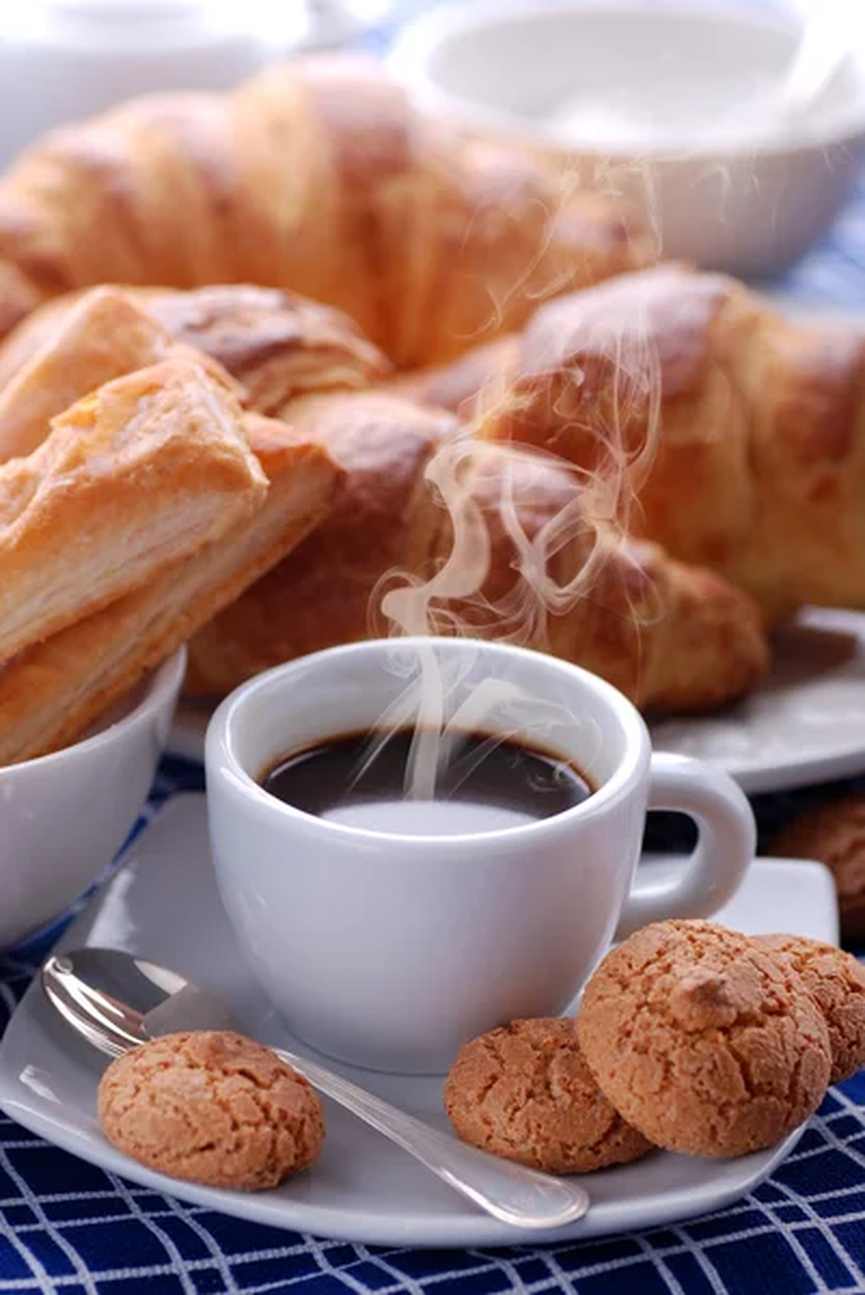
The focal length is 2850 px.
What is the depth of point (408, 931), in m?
0.44
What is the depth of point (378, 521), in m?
0.54
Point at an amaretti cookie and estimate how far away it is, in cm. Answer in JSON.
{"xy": [704, 1039], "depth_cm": 41.9}
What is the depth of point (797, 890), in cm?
50.2
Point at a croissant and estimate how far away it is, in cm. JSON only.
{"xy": [486, 585], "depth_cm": 54.0}
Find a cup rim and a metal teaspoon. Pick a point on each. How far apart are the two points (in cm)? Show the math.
Cup rim: at (408, 840), depth: about 43.7 cm
Metal teaspoon: at (180, 1004), depth: about 46.6 cm
Difference across the image: about 4.7 cm
Depth difference = 46.6 - 43.7 = 2.9 cm
Straight-line distance = sqrt(difference across the image^2 + depth difference^2) = sqrt(4.7^2 + 2.9^2) = 5.5 cm
